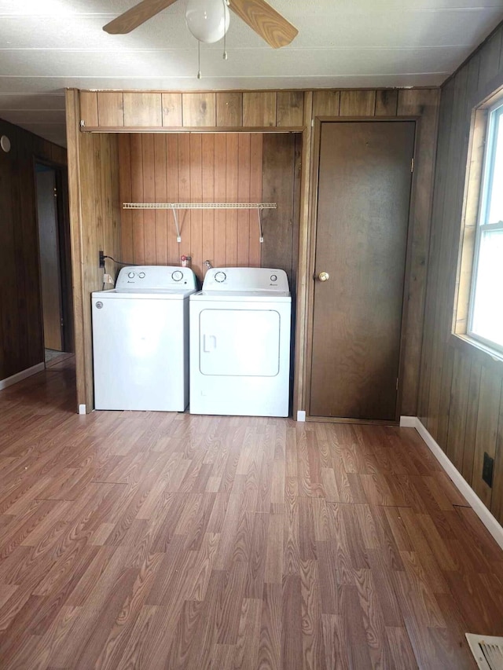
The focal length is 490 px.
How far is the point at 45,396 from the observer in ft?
13.1

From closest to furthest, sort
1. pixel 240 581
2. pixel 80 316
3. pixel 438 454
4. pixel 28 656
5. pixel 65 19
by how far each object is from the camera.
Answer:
1. pixel 28 656
2. pixel 240 581
3. pixel 65 19
4. pixel 438 454
5. pixel 80 316

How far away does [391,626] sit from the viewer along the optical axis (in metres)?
1.55

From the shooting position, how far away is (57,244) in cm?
534

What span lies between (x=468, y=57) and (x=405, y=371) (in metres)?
1.90

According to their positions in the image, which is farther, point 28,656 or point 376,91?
point 376,91

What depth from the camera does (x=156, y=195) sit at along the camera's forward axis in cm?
404

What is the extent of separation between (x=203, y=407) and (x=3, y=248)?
226 cm

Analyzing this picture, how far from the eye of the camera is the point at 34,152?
4.61 meters

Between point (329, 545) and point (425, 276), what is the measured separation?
1989 millimetres

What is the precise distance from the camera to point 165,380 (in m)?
3.58

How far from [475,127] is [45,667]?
9.32ft

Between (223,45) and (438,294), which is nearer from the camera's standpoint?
(223,45)

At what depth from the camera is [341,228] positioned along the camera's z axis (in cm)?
328

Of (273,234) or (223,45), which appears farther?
(273,234)

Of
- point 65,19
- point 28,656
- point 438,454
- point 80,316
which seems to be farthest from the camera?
point 80,316

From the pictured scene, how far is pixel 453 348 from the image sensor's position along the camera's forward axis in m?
2.64

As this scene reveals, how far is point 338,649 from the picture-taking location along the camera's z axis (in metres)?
1.46

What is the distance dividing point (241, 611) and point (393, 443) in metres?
1.79

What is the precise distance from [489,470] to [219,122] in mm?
2637

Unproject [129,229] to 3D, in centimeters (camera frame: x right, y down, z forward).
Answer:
(-103, -89, 410)

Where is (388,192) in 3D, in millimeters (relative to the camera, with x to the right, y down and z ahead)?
(909, -948, 3221)

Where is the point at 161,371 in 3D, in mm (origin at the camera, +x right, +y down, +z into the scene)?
(-661, 271, 3572)
